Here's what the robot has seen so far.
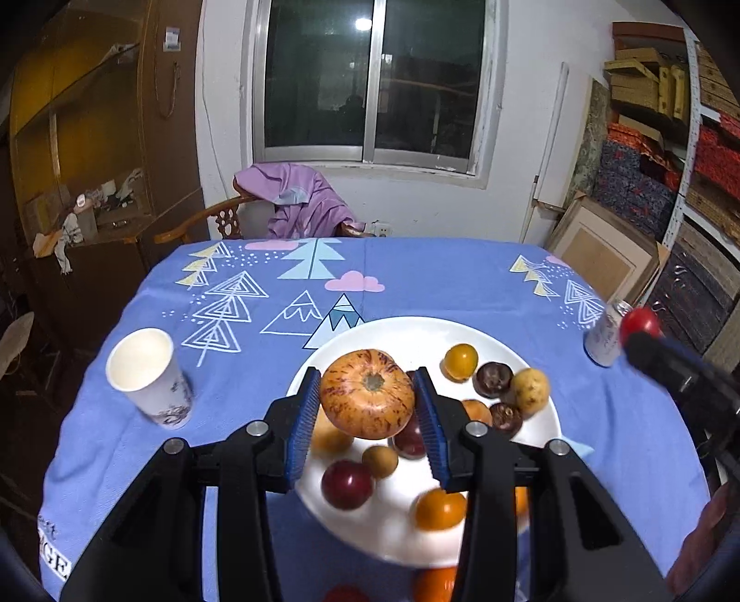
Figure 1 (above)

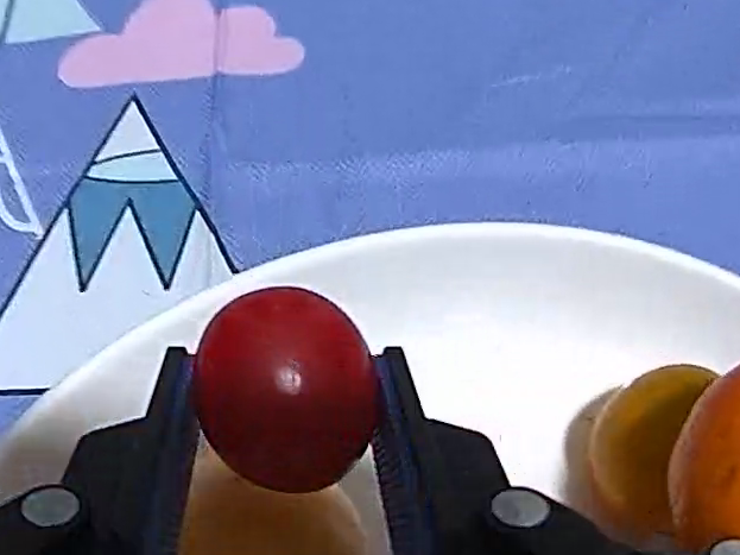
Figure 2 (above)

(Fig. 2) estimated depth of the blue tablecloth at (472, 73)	25 centimetres
